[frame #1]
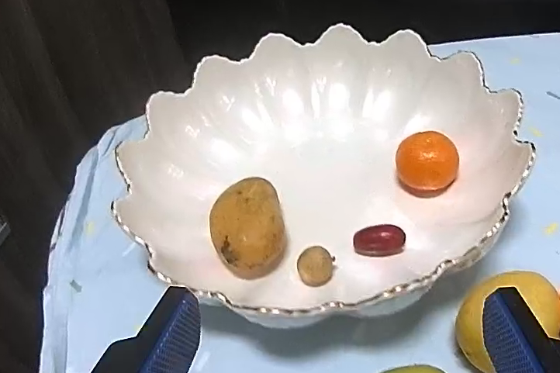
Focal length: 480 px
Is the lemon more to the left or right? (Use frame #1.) Right.
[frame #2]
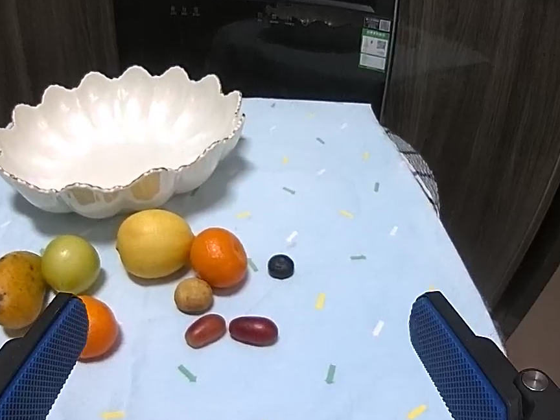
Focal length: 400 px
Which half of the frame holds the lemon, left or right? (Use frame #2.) Left.
